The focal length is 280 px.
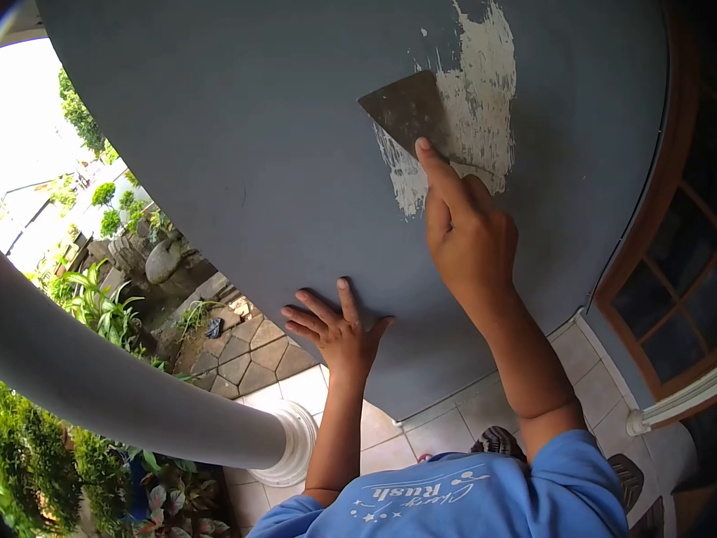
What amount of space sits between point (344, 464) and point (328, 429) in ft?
0.211

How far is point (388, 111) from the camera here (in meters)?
0.202

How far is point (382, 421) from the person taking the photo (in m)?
1.266

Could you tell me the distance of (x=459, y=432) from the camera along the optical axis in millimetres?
1148

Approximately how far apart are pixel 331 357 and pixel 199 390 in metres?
0.819

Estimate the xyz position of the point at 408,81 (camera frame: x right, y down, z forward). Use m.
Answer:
(0.045, -0.160, 0.194)

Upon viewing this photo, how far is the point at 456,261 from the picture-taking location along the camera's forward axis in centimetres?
21.2

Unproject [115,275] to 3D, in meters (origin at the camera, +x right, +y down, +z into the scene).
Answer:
(-2.840, 0.052, 2.298)

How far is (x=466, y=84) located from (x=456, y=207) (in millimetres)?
138

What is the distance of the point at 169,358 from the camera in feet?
5.818

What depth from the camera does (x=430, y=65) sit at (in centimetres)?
18.8

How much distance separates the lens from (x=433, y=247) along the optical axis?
0.234m

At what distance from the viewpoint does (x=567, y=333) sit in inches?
48.14

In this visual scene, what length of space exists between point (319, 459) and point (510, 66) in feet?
1.869

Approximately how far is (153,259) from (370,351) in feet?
10.697

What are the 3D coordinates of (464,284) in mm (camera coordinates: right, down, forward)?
(89, 13, 221)

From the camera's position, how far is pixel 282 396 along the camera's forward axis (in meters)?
1.470
